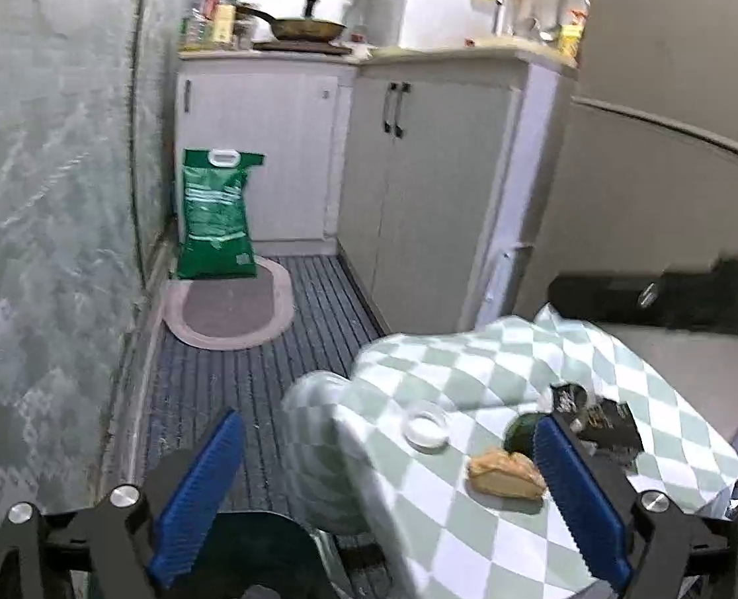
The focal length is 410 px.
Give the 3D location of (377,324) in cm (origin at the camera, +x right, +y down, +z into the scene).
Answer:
(2.5, 7.1, 114.0)

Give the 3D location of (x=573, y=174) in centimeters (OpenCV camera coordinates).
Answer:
(28.3, -17.7, 49.7)

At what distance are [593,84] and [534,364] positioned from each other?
1.327ft

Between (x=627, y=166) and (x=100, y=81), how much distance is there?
0.783 meters

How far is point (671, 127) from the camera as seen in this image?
0.325 metres

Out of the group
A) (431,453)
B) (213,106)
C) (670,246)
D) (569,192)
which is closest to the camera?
(431,453)

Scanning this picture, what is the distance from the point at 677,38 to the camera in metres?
0.283

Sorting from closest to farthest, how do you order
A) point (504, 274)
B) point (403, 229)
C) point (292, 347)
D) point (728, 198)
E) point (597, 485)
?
point (597, 485), point (728, 198), point (504, 274), point (403, 229), point (292, 347)

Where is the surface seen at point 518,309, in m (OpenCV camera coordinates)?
(0.248, 0.017, 0.643)

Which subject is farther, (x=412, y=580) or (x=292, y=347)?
(x=292, y=347)

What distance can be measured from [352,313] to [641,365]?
0.950m

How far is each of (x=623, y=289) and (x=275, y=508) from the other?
67.4 cm

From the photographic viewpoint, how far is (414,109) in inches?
32.38

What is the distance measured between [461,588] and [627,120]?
0.505 metres

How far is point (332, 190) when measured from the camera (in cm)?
141.6

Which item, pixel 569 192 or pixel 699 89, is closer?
pixel 699 89

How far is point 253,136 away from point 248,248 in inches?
14.84

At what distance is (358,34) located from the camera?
1.514m

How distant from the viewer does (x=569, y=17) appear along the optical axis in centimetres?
89.3

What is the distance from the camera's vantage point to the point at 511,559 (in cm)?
16.6

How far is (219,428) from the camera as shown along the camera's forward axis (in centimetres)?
9.7

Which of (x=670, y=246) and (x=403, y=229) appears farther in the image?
(x=403, y=229)

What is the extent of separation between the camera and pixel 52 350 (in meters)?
0.389
